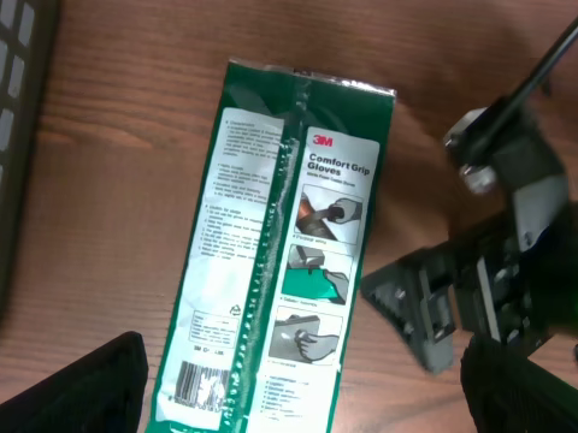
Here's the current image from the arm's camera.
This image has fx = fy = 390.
### Seen in this image, does the gripper lie right or left of the green glove pack located at (248, 377)?
Right.

### Would the fingertips end up beyond the green glove pack located at (248, 377) if the gripper moved forward exactly 32 cm?
Yes.

